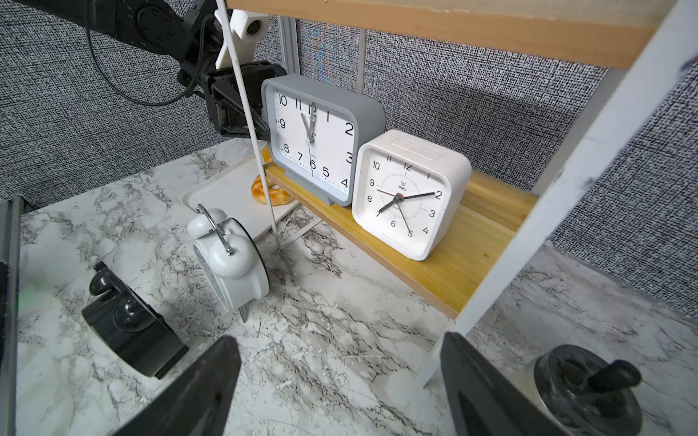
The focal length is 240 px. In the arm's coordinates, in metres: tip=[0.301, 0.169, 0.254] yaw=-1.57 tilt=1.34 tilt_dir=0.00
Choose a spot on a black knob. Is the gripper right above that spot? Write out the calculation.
Black knob: pixel (617, 376)
Where the gripper would land: below the picture
Gap right in the picture: about 0.209 m
Gap up in the picture: about 0.029 m
Picture right, in the arm's axes = (cos(yaw), sin(yaw)) = (cos(-1.57), sin(-1.57)) = (0.001, -1.000)
Picture up, in the arm's axes = (-sin(yaw), cos(yaw)) = (1.000, 0.001)
Move = gap right * picture right + gap up * picture up = 0.209 * (0.001, -1.000) + 0.029 * (1.000, 0.001) = (0.029, -0.209) m
Goal = tip + move = (0.301, 0.169) + (0.029, -0.209) = (0.330, -0.040) m
Distance to move = sqrt(0.029^2 + (-0.209)^2) = 0.211 m
Lined up (within 0.02 m)? 0.211 >= 0.02, so no
